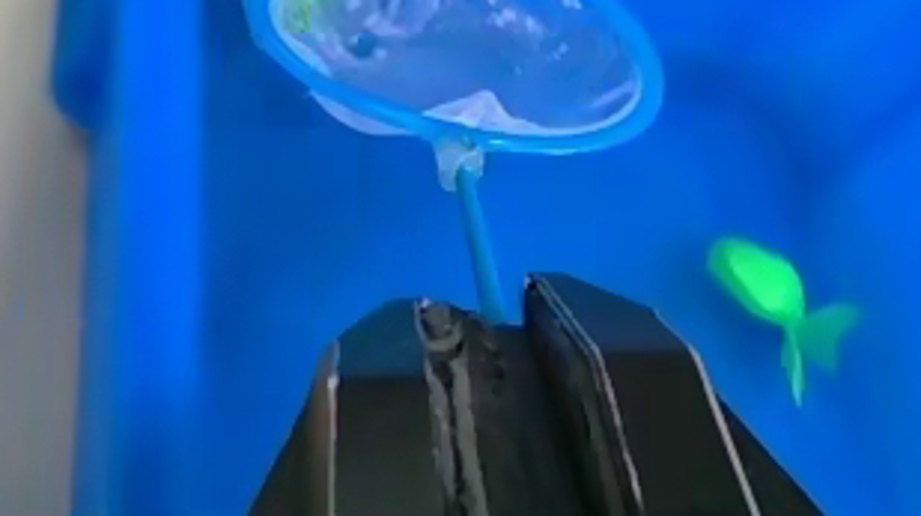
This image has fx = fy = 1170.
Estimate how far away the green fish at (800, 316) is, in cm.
25.6
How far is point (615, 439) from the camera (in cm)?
6.6
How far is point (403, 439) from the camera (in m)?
0.067
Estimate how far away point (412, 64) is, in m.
0.197
